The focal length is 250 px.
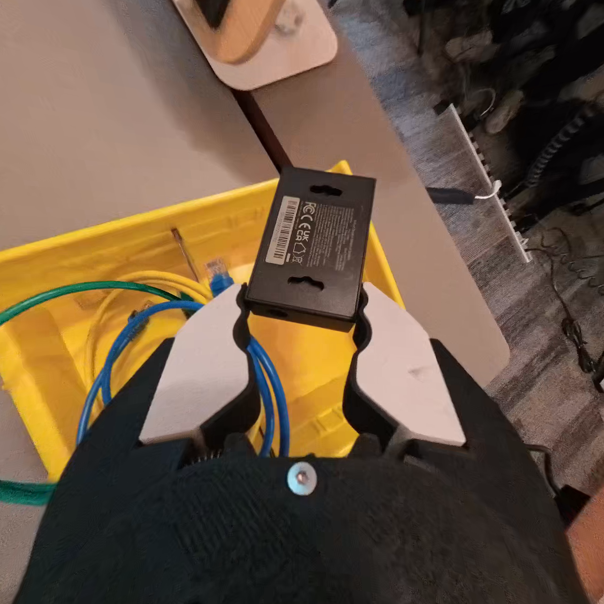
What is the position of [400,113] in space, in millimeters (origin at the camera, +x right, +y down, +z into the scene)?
(468, -898, 1207)

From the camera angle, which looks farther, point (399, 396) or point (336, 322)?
point (336, 322)

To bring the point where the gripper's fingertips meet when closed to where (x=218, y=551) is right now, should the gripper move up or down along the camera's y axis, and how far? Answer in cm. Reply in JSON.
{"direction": "down", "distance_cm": 4.9}

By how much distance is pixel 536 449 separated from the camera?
3.826ft

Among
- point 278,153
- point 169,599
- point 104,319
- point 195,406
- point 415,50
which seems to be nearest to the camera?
point 169,599

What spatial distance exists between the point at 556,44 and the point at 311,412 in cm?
212.4

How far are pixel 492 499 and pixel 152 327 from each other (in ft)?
0.895

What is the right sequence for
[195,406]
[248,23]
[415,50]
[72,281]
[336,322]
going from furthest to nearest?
[415,50] > [72,281] > [248,23] > [336,322] > [195,406]

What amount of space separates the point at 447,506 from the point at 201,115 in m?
0.360

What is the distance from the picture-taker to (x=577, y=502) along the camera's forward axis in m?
0.314

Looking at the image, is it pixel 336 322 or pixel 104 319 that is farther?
pixel 104 319

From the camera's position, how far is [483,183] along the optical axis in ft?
4.310

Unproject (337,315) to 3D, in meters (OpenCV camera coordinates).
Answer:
(0.016, 0.006, 0.115)

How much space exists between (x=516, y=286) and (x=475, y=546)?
1689mm

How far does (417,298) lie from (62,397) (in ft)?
1.246

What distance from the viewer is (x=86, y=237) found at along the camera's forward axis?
0.155 m

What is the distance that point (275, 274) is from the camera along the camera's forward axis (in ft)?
0.393

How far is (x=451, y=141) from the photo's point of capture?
127.8cm

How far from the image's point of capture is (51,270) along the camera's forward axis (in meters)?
0.171

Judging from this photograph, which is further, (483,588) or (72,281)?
(72,281)

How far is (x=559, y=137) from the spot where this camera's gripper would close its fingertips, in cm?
143.6

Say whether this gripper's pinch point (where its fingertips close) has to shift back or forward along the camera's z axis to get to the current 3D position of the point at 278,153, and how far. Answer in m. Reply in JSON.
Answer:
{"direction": "forward", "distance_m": 0.153}

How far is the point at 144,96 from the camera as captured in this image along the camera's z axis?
0.262 m

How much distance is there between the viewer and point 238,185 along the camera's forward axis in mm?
283

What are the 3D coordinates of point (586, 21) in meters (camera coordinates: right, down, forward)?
(1.317, -1.301, 1.174)

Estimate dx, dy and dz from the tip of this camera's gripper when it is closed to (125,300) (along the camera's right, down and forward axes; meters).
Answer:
(-0.170, 0.007, 0.100)

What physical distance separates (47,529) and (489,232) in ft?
5.425
